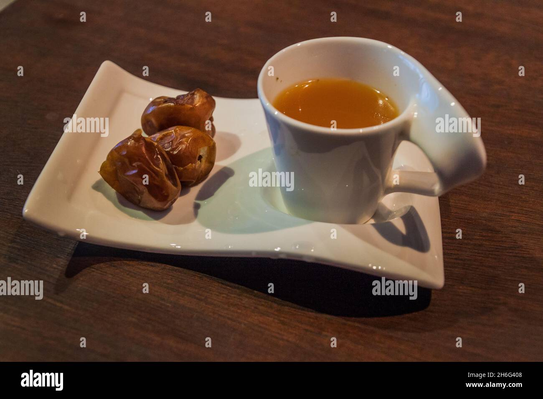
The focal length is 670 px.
the brown date located at x=139, y=165 distance from viewpoint (cm) = 32.2
the spot at x=422, y=77 distance to camera (cm) = 30.1
the brown date located at x=139, y=165 to the cup rim located at x=321, y=128 straight line (cm) = 9.4
measured distance the white ceramic cup located at x=371, y=150 to the curved white tray located at x=224, y=198 (cm) = 8.7
